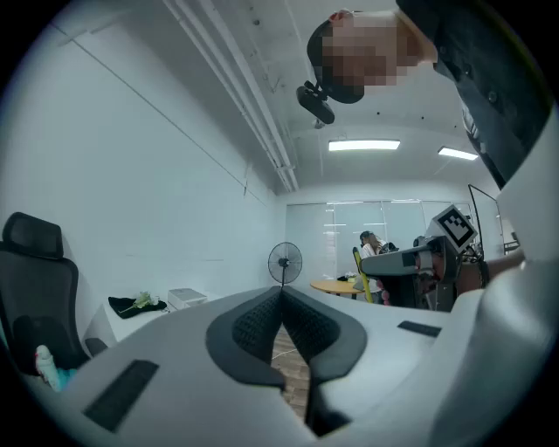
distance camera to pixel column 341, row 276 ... 90.8 in
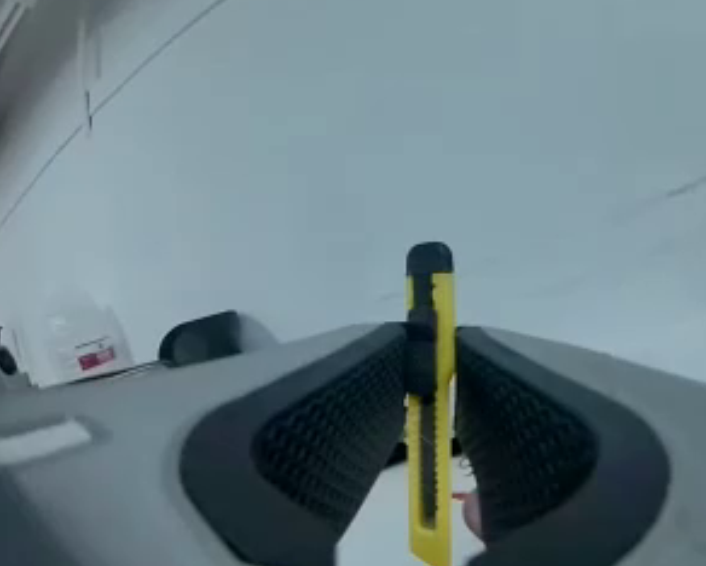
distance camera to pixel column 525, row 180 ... 27.4 in
